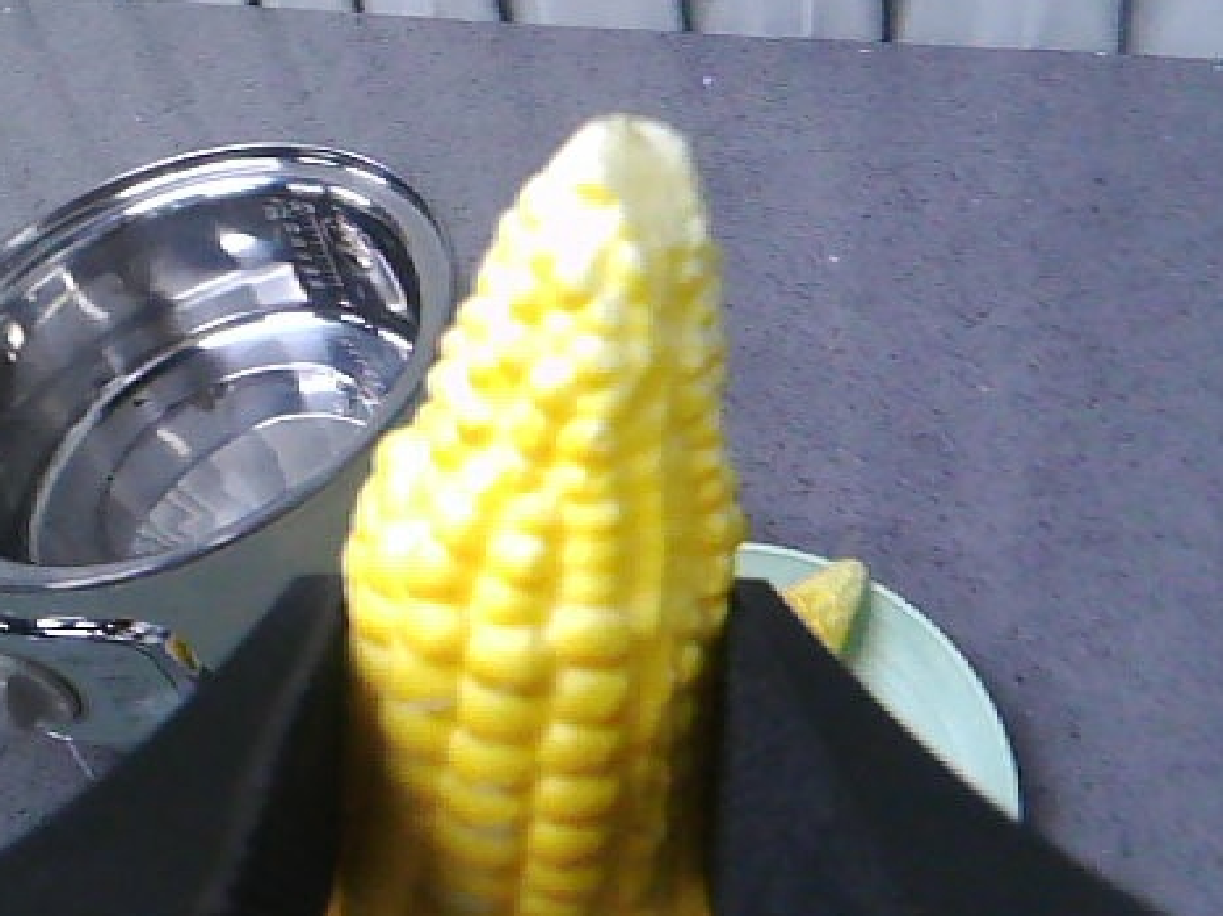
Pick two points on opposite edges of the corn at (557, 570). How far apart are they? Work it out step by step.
True size ≈ 3.2 cm
Edges: (344, 561), (732, 578)
Size in pixels = √((732 - 344)² + (578 - 561)²) = 388 px
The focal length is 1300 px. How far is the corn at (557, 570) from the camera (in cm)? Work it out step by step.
Distance = focal length × true size / size in pixels = 1300 × 3.2 / 388 = 10.7 cm
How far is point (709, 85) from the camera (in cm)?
74.2
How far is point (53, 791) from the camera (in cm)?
49.8
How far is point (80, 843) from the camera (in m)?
0.074
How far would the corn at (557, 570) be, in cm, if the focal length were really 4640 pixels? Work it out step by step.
Distance = focal length × true size / size in pixels = 4640 × 3.2 / 388 = 38.3 cm
